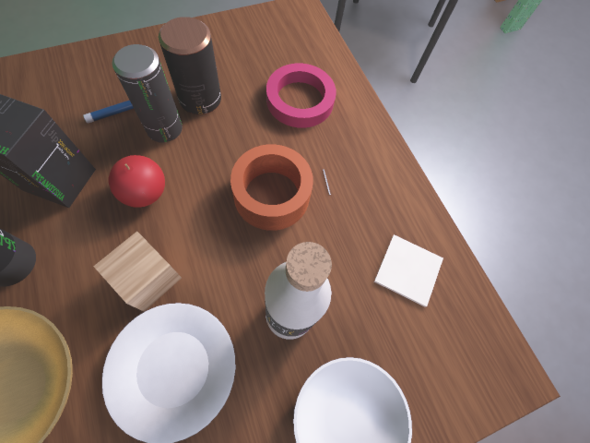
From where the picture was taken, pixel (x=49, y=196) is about 45.5 cm away.
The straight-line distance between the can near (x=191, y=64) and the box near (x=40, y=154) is 20.9 cm.
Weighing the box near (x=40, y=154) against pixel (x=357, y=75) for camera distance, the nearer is the box near (x=40, y=154).
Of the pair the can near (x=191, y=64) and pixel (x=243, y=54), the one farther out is pixel (x=243, y=54).
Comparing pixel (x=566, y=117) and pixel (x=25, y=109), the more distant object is pixel (x=566, y=117).
